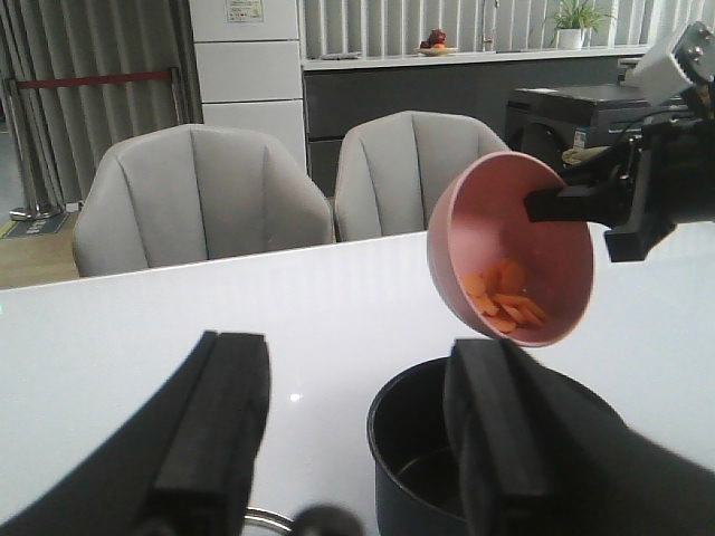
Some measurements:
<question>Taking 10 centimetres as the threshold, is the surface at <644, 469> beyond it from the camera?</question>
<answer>no</answer>
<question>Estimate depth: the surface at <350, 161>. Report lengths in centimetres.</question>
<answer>119.7 centimetres</answer>
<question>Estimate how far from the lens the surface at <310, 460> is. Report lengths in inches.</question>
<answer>18.1 inches</answer>
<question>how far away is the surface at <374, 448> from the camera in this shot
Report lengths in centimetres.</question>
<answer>34.4 centimetres</answer>
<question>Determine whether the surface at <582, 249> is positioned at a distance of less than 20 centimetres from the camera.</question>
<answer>no</answer>
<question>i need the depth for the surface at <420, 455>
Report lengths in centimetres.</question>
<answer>45.1 centimetres</answer>
